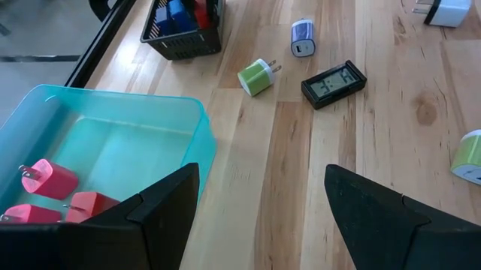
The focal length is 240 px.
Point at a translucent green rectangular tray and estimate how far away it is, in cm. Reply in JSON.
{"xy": [188, 119], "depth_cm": 27.9}
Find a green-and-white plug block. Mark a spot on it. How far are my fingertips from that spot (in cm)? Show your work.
Where the fingertips would meet: at (264, 179), depth ≈ 11.0 cm
Green-and-white plug block: at (256, 76), depth ≈ 28.6 cm
Ahead = object depth − fingertip depth = 28.6 − 11.0 = 17.6 cm
Right of the fingertips ≈ 0.7 cm
Down from the fingertips ≈ -9.0 cm
Total distance = √(ahead² + right² + down²) = √(17.6² + 0.7² + (-9.0)²) = 19.8 cm
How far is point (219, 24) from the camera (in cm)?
33.3
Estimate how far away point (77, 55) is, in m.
2.251
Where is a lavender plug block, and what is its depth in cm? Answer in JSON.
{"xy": [302, 37], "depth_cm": 29.5}
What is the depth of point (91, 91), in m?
0.291
